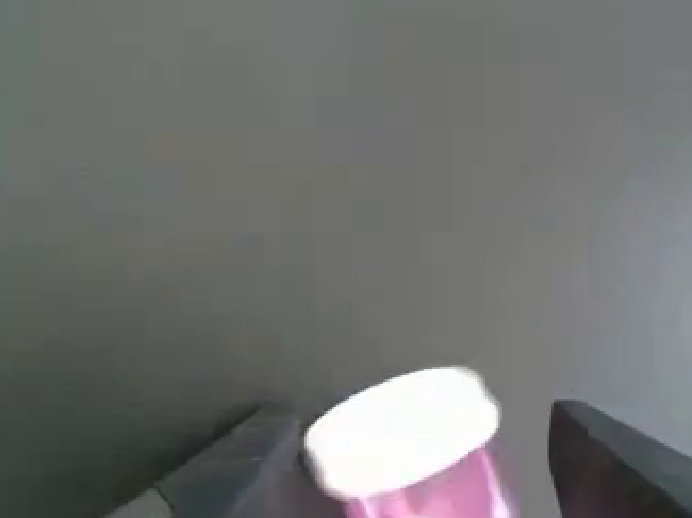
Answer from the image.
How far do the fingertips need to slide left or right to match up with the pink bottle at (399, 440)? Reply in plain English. The left/right gap between the gripper fingers and the pink bottle at (399, 440) measures 3 mm to the left.
